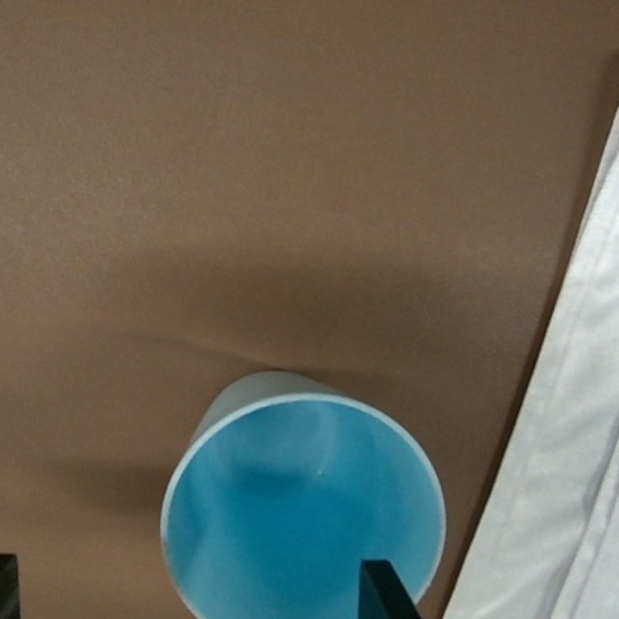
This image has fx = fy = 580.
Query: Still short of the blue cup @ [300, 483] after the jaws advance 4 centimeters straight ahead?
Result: yes
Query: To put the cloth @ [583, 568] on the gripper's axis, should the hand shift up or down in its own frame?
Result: down
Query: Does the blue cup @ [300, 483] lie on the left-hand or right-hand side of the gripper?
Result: right
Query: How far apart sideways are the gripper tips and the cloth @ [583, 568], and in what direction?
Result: right: 163 millimeters
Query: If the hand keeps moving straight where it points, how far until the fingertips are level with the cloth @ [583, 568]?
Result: 80 millimeters
